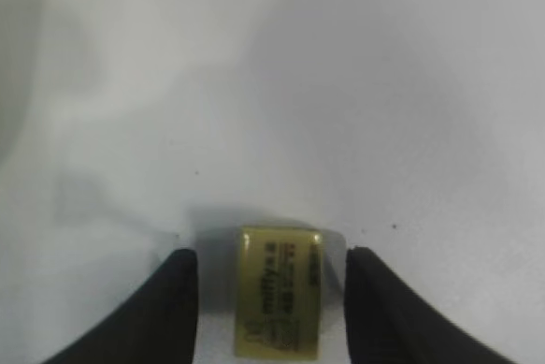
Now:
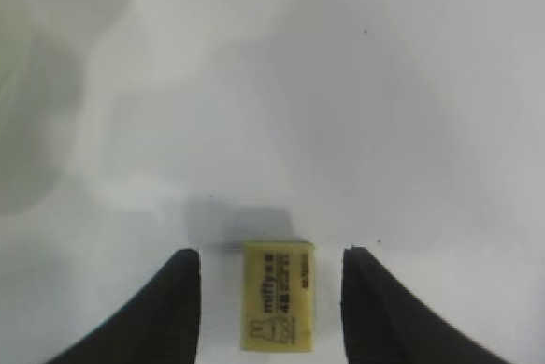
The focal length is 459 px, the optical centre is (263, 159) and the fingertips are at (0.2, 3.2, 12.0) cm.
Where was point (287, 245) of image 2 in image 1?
[292, 233]
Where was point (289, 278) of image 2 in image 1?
[294, 272]
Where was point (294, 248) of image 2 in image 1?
[301, 237]
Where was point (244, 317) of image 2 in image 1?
[239, 318]
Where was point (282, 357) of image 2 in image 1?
out of view
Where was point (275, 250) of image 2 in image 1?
[278, 238]
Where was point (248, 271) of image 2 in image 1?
[245, 263]
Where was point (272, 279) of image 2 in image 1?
[273, 273]
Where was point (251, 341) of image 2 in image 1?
[248, 346]
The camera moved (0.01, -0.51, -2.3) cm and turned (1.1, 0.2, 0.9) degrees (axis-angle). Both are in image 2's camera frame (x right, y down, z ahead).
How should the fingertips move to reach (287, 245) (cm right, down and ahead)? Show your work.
In image 1: (292, 233)
Lens distortion: small
Without the rotation = (292, 233) rotated by (-1.1, -0.2, -0.9) degrees = (292, 242)
Parallax in x = 292 − 287 = 5 px, too small to triangulate
Depth by eye ≈ 13.8 cm
Right of the camera = (x − centre x) × depth / focal length = (287 − 263) × 13.8 / 459 = 0.7 cm
Down from the camera = (y − centre y) × depth / focal length = (245 − 159) × 13.8 / 459 = 2.6 cm
Offset = (right, down, depth) − fingertips = (0.7, 2.6, 13.8) − (0.2, 3.2, 12.0) = (0.5, -0.6, 1.8) cm
Between the fingers? no
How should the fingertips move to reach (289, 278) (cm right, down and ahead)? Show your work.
In image 1: (294, 272)
Lens distortion: small
Without the rotation = (294, 272) rotated by (-1.1, -0.2, -0.9) degrees = (294, 281)
Parallax in x = 294 − 289 = 5 px, too small to triangulate
Depth by eye ≈ 13.7 cm
Right of the camera = (x − centre x) × depth / focal length = (289 − 263) × 13.7 / 459 = 0.8 cm
Down from the camera = (y − centre y) × depth / focal length = (278 − 159) × 13.7 / 459 = 3.6 cm
Offset = (right, down, depth) − fingertips = (0.8, 3.6, 13.7) − (0.2, 3.2, 12.0) = (0.6, 0.4, 1.7) cm
Between the fingers? maybe
